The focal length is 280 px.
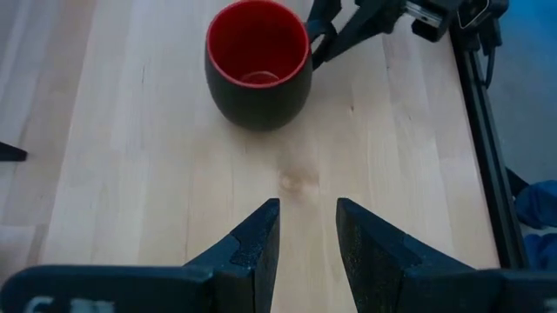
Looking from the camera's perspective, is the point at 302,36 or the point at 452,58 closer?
the point at 302,36

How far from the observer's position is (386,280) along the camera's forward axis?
0.215 ft

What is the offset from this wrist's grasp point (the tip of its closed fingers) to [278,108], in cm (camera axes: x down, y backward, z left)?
(-6.4, -14.0, 1.3)

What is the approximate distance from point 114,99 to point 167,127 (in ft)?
0.242

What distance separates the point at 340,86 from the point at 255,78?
105 millimetres

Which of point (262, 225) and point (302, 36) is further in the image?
point (302, 36)

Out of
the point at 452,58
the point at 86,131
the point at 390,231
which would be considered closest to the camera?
the point at 390,231

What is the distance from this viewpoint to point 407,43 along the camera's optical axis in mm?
366

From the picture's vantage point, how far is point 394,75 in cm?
35.2

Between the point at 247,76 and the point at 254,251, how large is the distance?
0.275 metres

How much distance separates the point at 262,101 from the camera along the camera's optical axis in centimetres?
23.6

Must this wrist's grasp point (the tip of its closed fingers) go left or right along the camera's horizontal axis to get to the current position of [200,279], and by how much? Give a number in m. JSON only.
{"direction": "left", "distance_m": 0.020}

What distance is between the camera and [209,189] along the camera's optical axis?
302 mm

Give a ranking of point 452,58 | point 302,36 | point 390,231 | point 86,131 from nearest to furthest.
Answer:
point 390,231 → point 302,36 → point 86,131 → point 452,58

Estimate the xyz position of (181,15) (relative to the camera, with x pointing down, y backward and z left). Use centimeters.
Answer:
(-18.7, -36.2, 12.9)

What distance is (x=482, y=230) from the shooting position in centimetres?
30.3

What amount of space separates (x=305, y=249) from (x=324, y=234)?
2.6 centimetres

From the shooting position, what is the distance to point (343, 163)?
31.7 centimetres

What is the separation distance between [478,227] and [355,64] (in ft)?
0.766

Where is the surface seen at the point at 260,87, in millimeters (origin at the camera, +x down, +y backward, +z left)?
(-57, -222, 16)

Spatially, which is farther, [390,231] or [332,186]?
[332,186]

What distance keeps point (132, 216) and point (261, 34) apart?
0.226 meters

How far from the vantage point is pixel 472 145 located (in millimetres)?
331

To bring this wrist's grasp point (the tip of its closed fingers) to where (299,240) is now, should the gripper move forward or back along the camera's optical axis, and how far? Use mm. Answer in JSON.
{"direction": "forward", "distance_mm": 182}

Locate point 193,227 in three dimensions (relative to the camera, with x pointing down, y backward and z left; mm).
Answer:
(70, -290, 90)

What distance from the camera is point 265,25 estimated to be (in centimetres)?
26.1

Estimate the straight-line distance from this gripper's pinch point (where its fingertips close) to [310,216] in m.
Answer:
0.195
